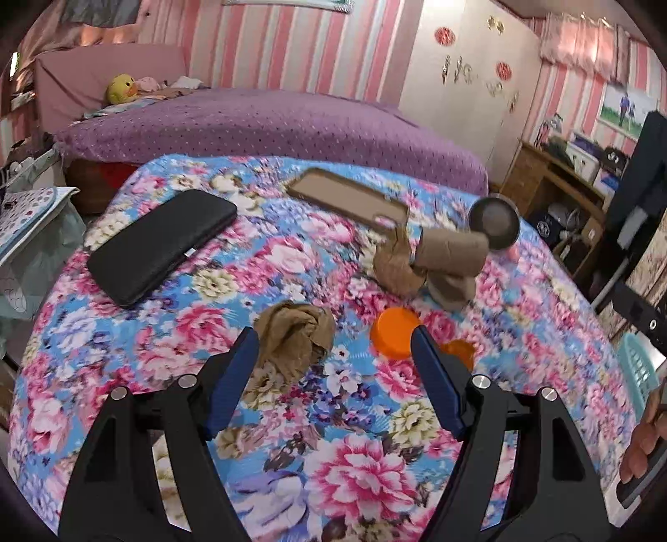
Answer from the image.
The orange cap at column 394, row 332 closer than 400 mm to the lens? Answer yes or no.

yes

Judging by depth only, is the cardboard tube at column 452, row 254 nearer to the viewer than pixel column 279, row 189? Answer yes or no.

yes

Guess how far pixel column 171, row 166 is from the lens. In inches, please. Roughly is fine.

12 in

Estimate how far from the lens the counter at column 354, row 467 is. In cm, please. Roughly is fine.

11 cm

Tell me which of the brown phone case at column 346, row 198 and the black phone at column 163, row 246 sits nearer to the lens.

the black phone

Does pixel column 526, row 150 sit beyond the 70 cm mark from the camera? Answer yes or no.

yes

